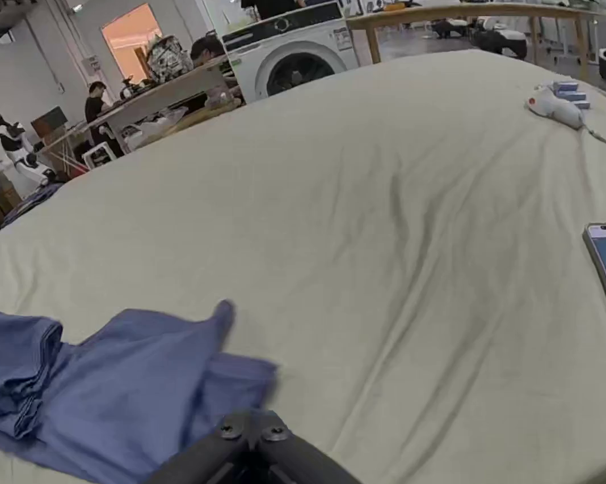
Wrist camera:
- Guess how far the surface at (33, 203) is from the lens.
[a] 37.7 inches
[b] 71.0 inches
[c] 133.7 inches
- a
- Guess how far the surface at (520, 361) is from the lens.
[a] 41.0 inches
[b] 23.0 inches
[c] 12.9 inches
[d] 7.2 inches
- d
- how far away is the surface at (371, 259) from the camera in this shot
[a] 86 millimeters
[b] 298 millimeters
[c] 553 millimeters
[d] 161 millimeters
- b
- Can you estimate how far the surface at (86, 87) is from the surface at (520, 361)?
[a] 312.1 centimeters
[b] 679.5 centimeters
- b
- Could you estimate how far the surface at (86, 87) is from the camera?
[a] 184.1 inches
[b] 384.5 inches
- a
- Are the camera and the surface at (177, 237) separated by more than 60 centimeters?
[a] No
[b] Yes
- a
